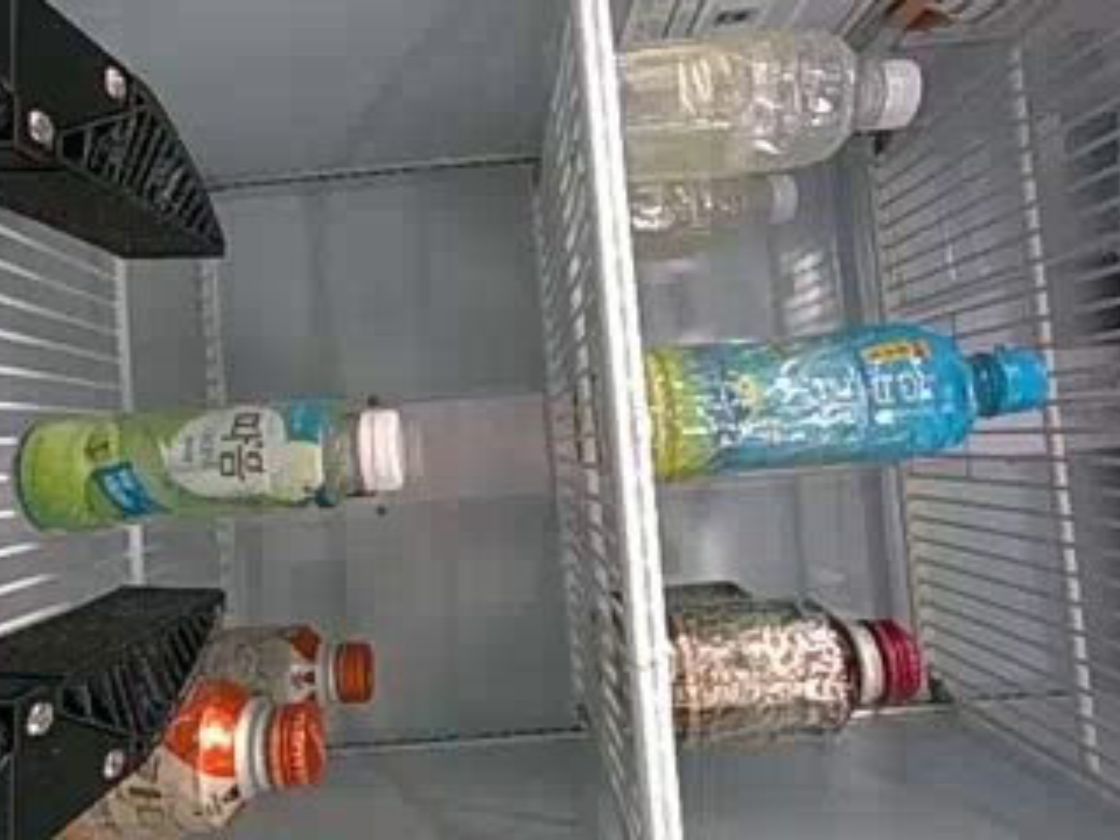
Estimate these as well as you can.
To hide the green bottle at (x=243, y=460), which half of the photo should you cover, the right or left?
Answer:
Left
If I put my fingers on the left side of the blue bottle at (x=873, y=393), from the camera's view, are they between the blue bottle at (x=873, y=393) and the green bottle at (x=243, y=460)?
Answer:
Yes
